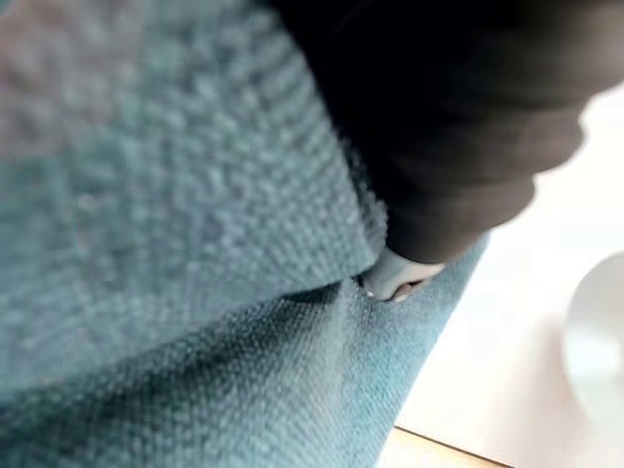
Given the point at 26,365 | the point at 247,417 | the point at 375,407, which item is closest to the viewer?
the point at 26,365

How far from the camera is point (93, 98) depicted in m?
0.041

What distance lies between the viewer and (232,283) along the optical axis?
0.068 m

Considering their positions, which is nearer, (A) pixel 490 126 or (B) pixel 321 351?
(A) pixel 490 126

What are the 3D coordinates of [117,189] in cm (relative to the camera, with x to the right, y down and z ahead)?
(-3.3, -0.8, 4.8)

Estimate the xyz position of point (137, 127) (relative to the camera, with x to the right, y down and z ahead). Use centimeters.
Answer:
(-2.8, -1.8, 4.6)

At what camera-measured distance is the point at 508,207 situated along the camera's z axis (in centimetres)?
6.3

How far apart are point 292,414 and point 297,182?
0.211ft

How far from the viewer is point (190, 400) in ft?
0.225

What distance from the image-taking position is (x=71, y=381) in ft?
0.200

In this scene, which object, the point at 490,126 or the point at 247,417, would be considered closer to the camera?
the point at 490,126

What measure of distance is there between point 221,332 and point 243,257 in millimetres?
27

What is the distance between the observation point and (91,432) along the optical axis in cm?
5.8

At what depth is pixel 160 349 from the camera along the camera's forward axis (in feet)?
0.229

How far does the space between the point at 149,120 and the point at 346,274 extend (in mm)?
54

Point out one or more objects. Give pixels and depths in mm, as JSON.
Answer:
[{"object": "blue weave", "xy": [194, 244], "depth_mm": 57}]

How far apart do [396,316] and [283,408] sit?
0.156 ft

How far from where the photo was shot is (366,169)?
0.222 feet
